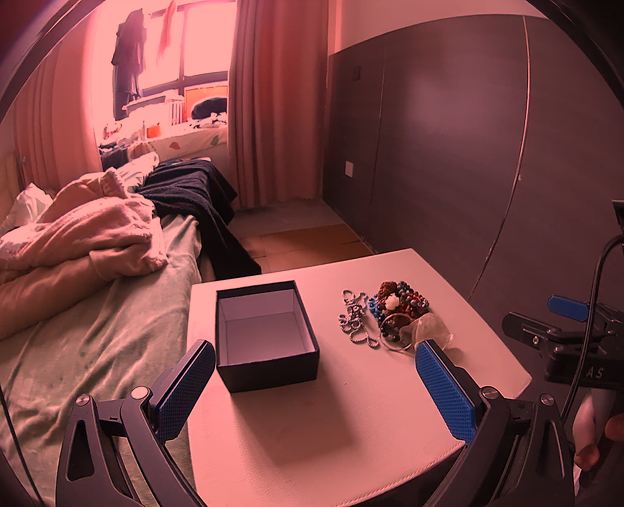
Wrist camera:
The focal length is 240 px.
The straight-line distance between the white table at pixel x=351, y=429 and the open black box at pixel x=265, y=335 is 6.2 in.
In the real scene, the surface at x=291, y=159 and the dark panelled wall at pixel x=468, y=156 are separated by 47.1 in, point to point.
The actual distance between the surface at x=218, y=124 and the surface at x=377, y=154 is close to 41.7 in.
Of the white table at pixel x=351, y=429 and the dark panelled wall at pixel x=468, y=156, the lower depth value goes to the white table.
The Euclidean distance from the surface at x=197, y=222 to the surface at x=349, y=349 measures 21.7 in.
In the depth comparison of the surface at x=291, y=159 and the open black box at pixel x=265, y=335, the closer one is the open black box at pixel x=265, y=335.
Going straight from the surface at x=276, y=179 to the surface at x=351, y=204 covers 21.8 in.
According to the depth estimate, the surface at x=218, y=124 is 50.7 in from the camera.
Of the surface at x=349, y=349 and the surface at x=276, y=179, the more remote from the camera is the surface at x=276, y=179.
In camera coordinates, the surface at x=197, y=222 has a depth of 24.2 in.
